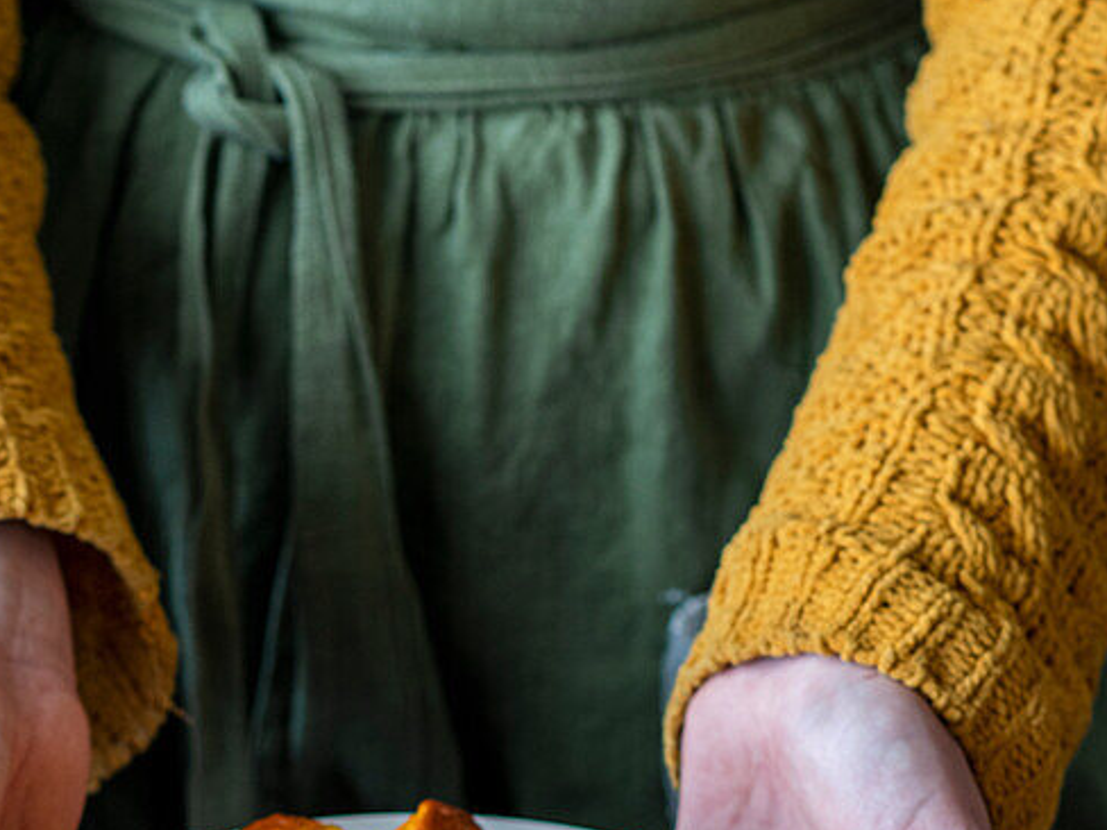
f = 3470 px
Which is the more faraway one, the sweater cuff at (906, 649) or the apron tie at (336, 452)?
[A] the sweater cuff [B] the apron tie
[B]
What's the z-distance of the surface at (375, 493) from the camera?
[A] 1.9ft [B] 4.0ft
[B]
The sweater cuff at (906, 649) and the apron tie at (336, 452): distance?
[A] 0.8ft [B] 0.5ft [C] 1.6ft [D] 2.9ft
[A]
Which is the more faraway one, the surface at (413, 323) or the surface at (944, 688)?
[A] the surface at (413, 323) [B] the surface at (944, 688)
[A]
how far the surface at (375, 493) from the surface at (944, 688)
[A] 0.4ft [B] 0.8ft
[B]
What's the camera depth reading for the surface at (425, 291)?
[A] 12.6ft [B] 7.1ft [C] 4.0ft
[C]
